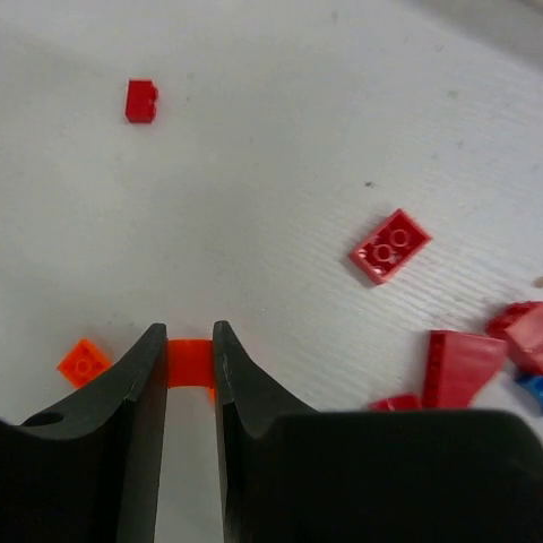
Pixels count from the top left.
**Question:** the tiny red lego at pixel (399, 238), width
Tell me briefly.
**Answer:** roughly 16 millimeters

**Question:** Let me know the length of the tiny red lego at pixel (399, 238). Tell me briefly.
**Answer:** Maybe 25 millimeters.

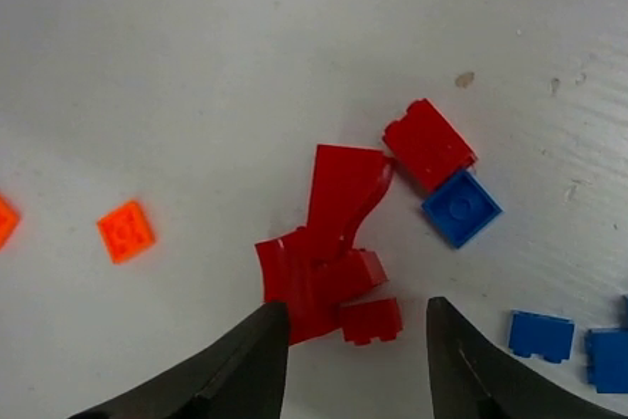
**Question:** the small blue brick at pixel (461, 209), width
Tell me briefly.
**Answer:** roughly 16 millimeters

